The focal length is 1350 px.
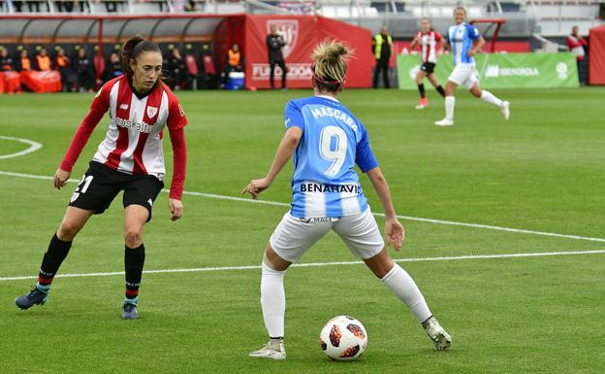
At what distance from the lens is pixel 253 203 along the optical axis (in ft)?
52.3

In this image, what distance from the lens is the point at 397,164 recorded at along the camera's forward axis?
20.5 m

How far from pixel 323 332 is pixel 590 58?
4883cm

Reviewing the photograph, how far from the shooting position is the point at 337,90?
303 inches

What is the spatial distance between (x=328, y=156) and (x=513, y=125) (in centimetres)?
2157

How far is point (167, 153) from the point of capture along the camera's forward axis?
23.3 metres

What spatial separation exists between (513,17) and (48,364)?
179ft

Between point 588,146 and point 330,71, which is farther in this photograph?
point 588,146

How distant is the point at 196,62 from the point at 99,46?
376cm

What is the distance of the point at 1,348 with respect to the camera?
801cm

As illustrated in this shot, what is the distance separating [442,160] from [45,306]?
39.9ft

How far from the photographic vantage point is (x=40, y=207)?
15562 millimetres

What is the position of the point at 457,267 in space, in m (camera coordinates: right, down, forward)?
(1.28, 0.67, 11.16)

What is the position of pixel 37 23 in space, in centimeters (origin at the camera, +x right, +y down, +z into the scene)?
(-1028, -631, 5219)

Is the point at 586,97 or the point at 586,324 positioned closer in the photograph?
the point at 586,324

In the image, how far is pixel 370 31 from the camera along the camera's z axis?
52406mm

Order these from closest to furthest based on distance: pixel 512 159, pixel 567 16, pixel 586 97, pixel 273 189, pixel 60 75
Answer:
pixel 273 189
pixel 512 159
pixel 586 97
pixel 60 75
pixel 567 16

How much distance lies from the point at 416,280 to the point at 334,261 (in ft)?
3.88

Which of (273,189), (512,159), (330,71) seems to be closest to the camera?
(330,71)

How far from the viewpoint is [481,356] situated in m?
7.79

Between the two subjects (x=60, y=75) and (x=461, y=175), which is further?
(x=60, y=75)

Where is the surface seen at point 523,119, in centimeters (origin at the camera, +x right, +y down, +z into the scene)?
(506, -156, 3091)

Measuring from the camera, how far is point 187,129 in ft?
92.5
